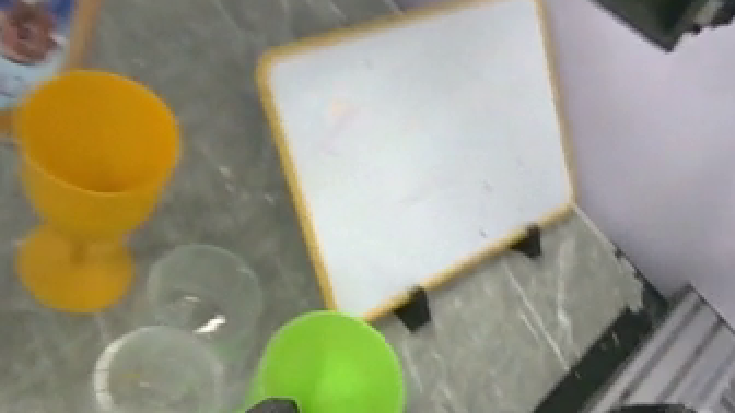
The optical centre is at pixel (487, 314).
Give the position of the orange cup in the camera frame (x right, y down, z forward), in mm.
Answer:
(-237, -107, 521)
